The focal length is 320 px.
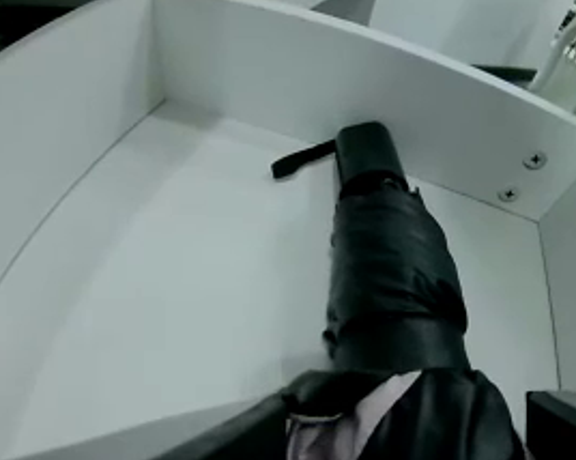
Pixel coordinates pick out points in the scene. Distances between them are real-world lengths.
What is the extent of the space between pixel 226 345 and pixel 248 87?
14.8 cm

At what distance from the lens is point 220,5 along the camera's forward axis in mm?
169

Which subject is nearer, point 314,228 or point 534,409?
point 534,409

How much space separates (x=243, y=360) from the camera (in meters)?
0.135

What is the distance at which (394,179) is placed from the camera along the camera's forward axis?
0.127 meters

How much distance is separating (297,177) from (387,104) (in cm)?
6.7

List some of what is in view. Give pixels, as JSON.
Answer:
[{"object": "umbrella", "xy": [400, 280]}]

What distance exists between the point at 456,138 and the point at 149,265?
17.8 centimetres

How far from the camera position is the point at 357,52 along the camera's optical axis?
161 mm

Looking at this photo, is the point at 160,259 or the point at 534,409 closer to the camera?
the point at 534,409

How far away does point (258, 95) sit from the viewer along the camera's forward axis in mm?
202

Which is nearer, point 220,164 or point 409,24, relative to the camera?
point 220,164

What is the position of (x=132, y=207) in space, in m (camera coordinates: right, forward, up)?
(-0.083, 0.177, 0.012)

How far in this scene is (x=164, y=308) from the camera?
5.79 inches

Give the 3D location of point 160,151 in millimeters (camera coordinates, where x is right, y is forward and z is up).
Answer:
(-77, 199, 46)

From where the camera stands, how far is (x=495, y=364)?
0.132m

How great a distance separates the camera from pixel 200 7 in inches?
6.79

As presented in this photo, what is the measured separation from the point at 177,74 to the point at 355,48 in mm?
117
